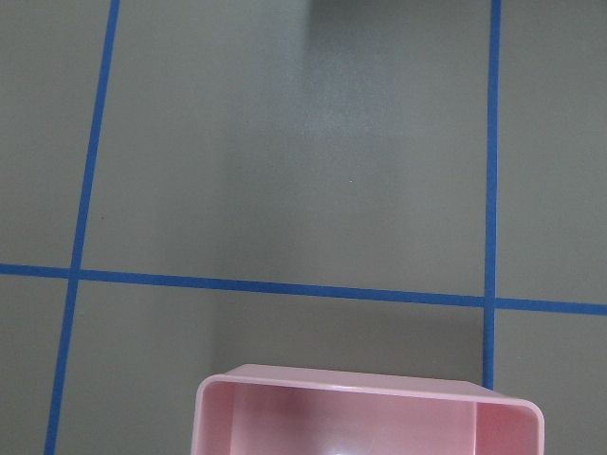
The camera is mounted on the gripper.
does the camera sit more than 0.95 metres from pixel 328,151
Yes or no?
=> No.
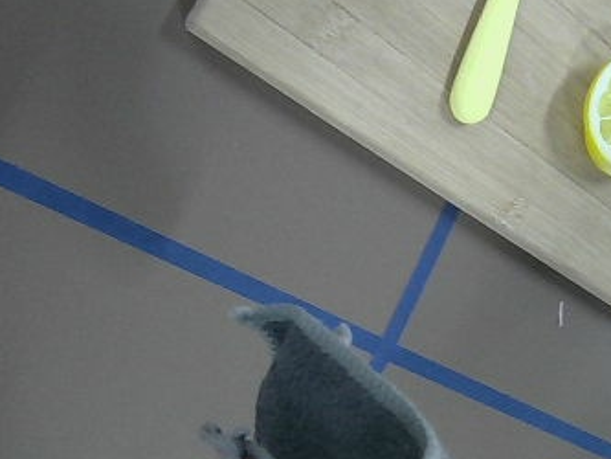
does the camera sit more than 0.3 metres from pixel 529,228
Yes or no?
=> Yes.
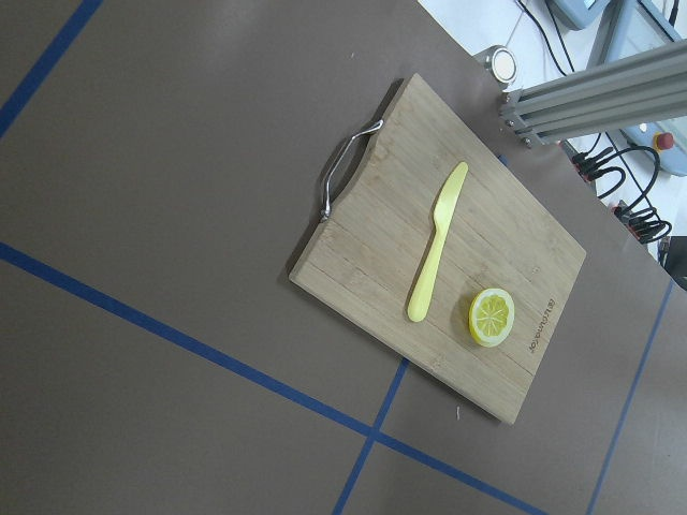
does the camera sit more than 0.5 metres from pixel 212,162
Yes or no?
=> No.
